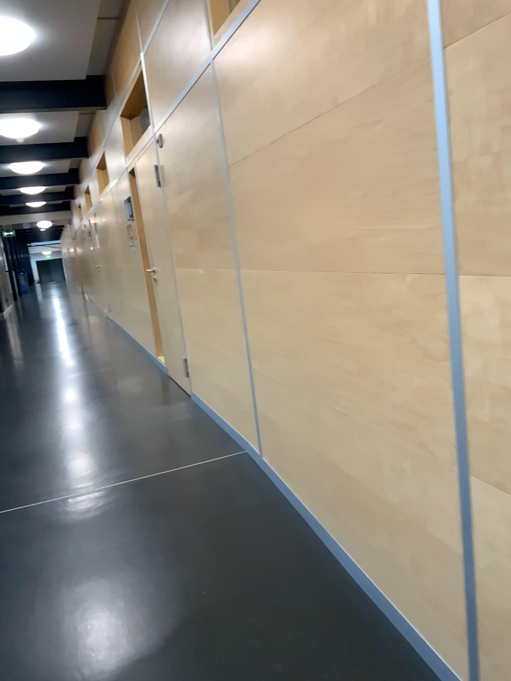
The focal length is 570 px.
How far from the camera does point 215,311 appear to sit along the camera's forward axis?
3387 millimetres

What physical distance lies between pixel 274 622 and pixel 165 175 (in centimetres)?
299

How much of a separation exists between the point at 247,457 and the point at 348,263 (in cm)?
174

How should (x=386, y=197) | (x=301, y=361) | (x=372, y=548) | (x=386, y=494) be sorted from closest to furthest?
(x=386, y=197) < (x=386, y=494) < (x=372, y=548) < (x=301, y=361)

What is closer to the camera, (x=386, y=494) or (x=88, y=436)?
(x=386, y=494)

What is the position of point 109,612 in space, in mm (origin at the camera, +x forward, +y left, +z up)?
(2066, 530, -1019)

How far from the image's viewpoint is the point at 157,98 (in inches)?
155

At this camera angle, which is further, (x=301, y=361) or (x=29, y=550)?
(x=29, y=550)

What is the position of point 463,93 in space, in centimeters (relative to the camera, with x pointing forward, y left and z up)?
(120, -44, 51)

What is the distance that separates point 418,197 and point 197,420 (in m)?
2.89

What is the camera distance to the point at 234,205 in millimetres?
2760

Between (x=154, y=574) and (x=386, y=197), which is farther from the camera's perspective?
(x=154, y=574)

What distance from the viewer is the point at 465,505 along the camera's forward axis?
141cm

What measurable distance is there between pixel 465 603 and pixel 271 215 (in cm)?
154

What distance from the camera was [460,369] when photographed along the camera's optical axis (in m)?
1.35

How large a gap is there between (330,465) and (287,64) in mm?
1473

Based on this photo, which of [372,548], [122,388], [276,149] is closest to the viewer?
[372,548]

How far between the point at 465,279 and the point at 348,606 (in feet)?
4.28

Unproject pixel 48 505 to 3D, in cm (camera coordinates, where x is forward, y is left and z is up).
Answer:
(289, 106, -88)

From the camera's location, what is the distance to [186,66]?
121 inches

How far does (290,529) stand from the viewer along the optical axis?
2469mm

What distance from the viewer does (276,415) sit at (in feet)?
8.75

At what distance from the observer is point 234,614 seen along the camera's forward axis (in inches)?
78.9
